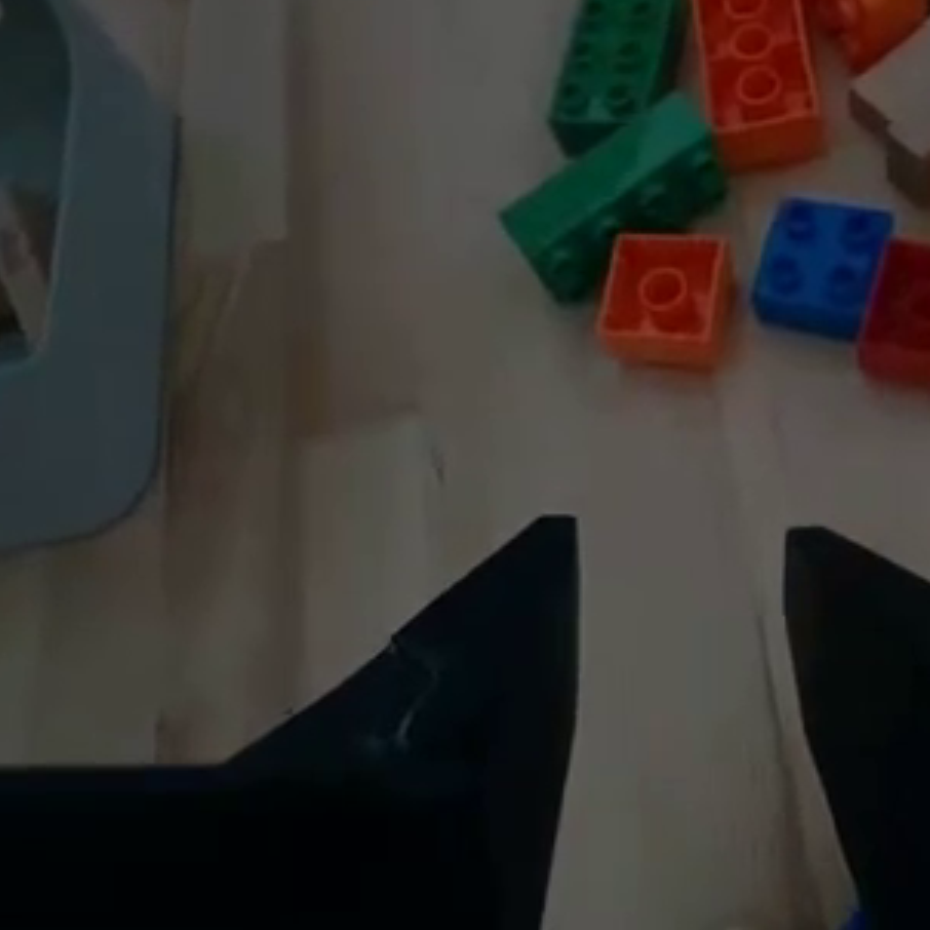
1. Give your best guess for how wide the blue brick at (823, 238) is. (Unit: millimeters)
Roughly 30 mm
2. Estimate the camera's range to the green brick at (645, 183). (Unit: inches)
Roughly 11.2 in
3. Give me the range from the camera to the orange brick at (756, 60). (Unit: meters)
Roughly 0.299 m
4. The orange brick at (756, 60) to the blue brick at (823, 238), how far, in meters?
Roughly 0.064 m
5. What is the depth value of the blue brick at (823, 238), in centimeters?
Roughly 27.4 cm
